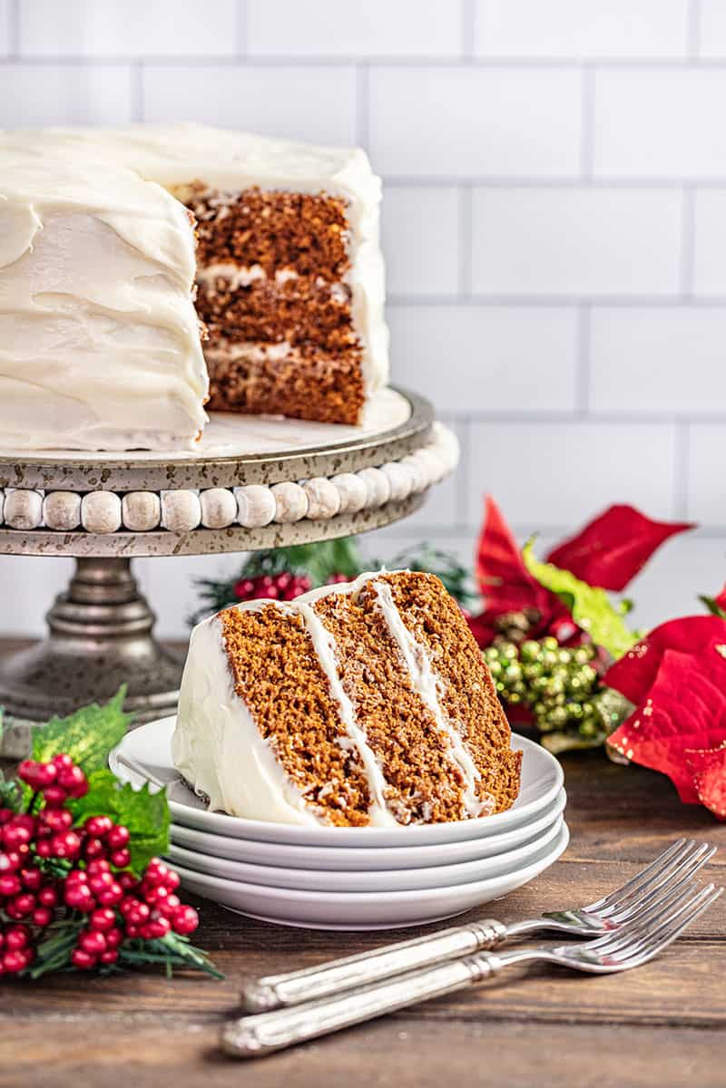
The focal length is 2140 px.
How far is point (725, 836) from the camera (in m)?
0.89
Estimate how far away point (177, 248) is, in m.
0.91
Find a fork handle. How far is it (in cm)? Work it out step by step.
Location: (355, 1006)
Edge pixels: (222, 1045), (520, 954)
Size in pixels = √((520 − 222)² + (1045 − 954)²) = 312 px
Actual size ≈ 10.2 cm
Depth = focal length × actual size / size in pixels = 2140 × 10.2 / 312 = 70.0 cm
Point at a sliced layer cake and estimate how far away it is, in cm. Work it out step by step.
Location: (347, 708)
Edge pixels: (180, 698), (506, 722)
Size in pixels = √((506 − 180)² + (722 − 698)²) = 327 px
Actual size ≈ 12.3 cm
Depth = focal length × actual size / size in pixels = 2140 × 12.3 / 327 = 80.5 cm
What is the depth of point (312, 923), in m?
0.77
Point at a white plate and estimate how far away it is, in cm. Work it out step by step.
Location: (295, 834)
Edge pixels: (112, 769), (540, 811)
Size in pixels = √((540 − 112)² + (811 − 769)²) = 430 px
Actual size ≈ 15.5 cm
Depth = focal length × actual size / size in pixels = 2140 × 15.5 / 430 = 77.1 cm
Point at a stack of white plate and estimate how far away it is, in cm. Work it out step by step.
Location: (352, 855)
Edge pixels: (172, 842), (554, 859)
Size in pixels = √((554 − 172)² + (859 − 842)²) = 382 px
Actual size ≈ 13.5 cm
Depth = focal length × actual size / size in pixels = 2140 × 13.5 / 382 = 75.6 cm
